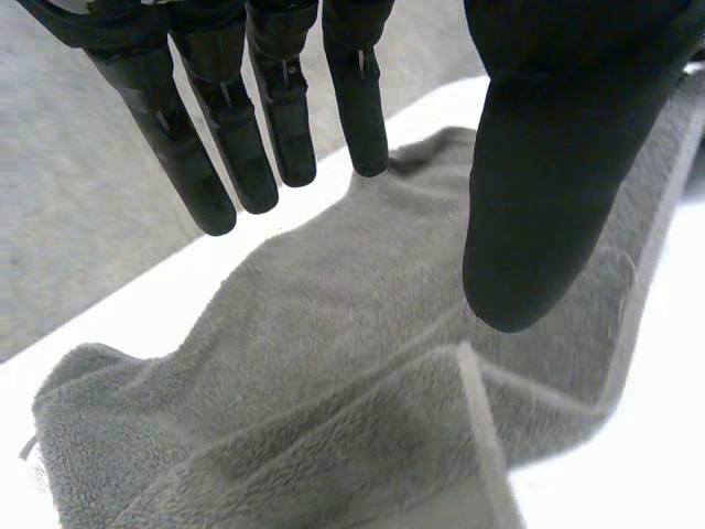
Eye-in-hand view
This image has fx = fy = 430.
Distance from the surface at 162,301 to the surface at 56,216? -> Approx. 18.2 cm
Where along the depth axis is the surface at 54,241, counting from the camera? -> Approx. 56.3 cm
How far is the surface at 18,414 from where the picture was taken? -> Approx. 43.5 cm
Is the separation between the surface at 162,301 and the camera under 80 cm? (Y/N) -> Y
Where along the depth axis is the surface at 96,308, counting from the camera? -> Approx. 59.5 cm
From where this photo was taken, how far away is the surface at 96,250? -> Approx. 59.6 cm
